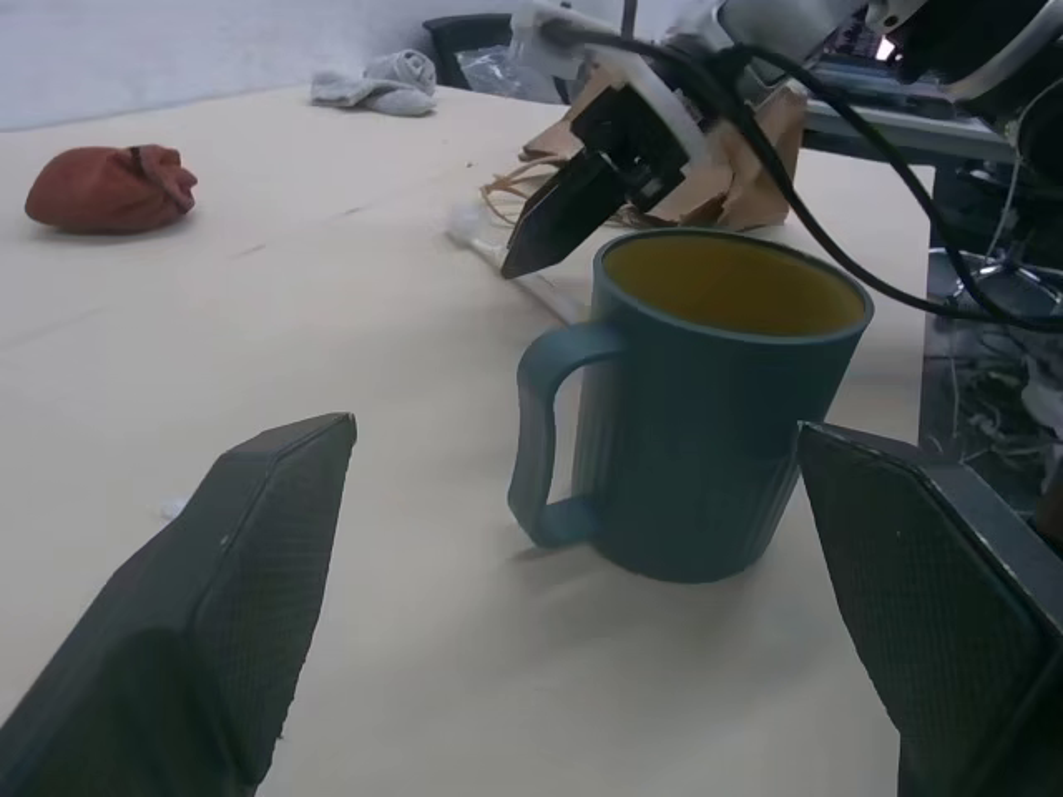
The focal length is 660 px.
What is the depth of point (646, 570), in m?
0.211
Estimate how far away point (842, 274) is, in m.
0.202
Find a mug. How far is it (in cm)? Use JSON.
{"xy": [706, 400], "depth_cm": 17.3}
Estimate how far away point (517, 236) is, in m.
0.333
